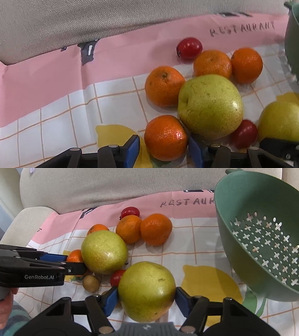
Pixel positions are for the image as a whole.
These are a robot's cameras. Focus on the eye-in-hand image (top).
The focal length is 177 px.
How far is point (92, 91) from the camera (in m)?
0.197
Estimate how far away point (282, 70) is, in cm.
23.8
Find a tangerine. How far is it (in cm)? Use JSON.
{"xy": [165, 137], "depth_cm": 14.6}
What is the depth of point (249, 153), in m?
0.088
